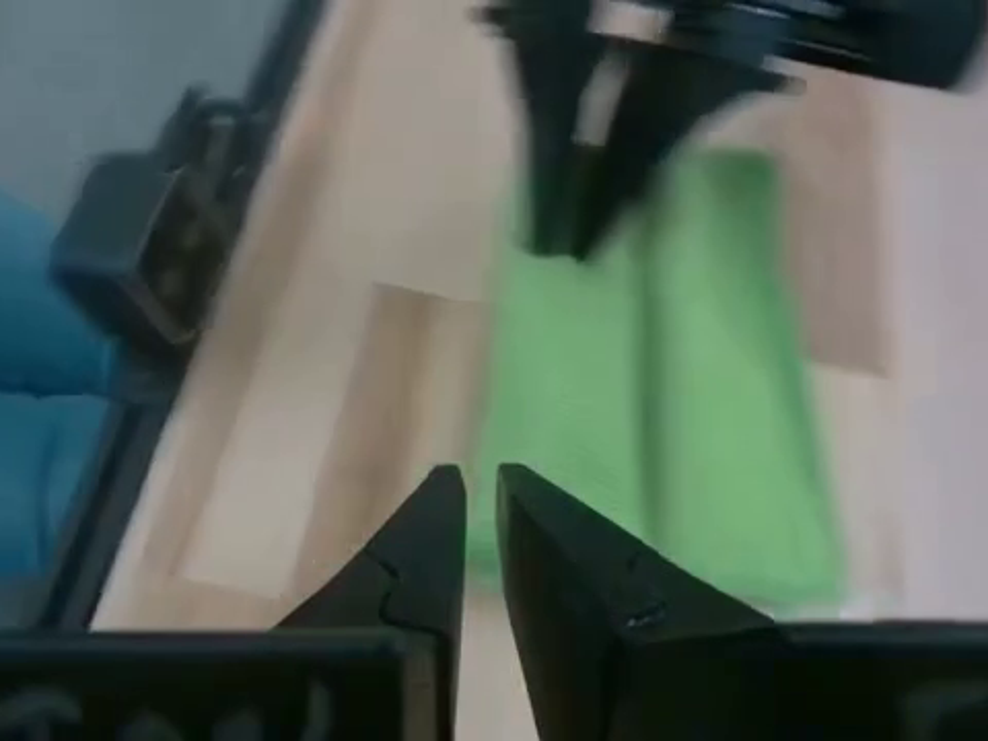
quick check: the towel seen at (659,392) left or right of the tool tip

right

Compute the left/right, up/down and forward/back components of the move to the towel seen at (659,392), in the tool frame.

7.0 cm to the right, 2.7 cm down, 10.8 cm forward

